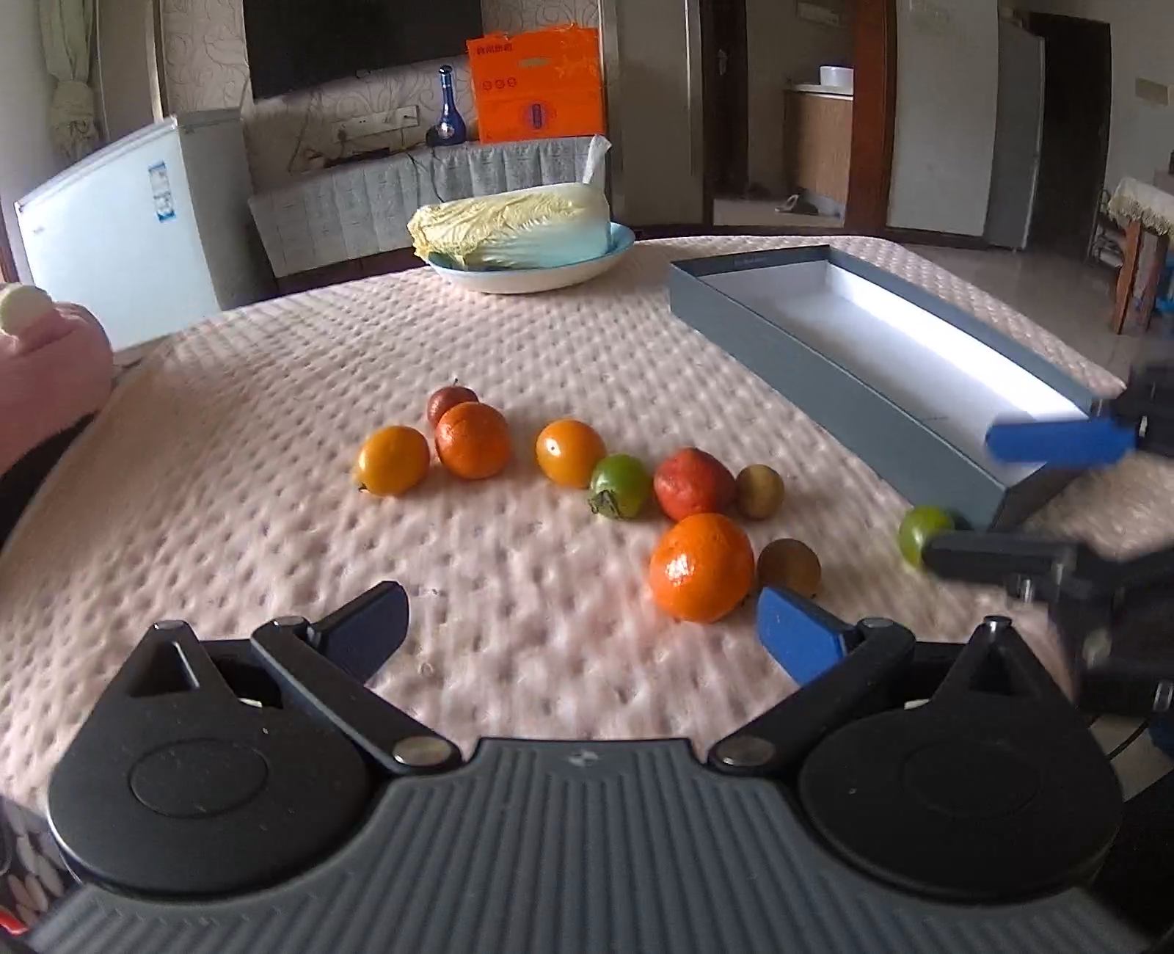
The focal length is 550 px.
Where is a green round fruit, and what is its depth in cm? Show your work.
Pixel: (621, 481)
Edge pixels: (609, 517), (630, 456)
Size in the image = √((630 − 609)² + (517 − 456)²) = 65 px
True size ≈ 2.8 cm
Distance from the camera = focal length × true size / size in the image = 550 × 2.8 / 65 = 23.7 cm
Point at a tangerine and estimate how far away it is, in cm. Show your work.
Pixel: (703, 564)
Edge pixels: (664, 610), (739, 527)
Size in the image = √((739 − 664)² + (610 − 527)²) = 112 px
True size ≈ 3.9 cm
Distance from the camera = focal length × true size / size in the image = 550 × 3.9 / 112 = 19.2 cm
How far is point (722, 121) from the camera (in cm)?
292.8
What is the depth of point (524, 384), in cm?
34.3
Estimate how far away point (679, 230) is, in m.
2.150
